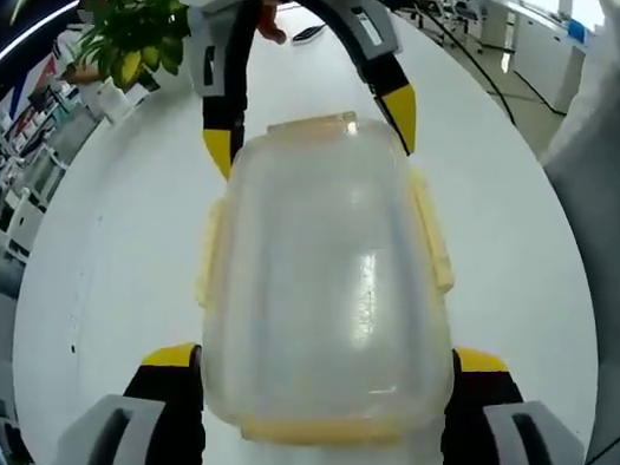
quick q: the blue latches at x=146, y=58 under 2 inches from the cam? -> I'd need a view that shows the blue latches, and this one doesn't.
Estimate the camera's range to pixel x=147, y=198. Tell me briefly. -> 11.2 inches or so.
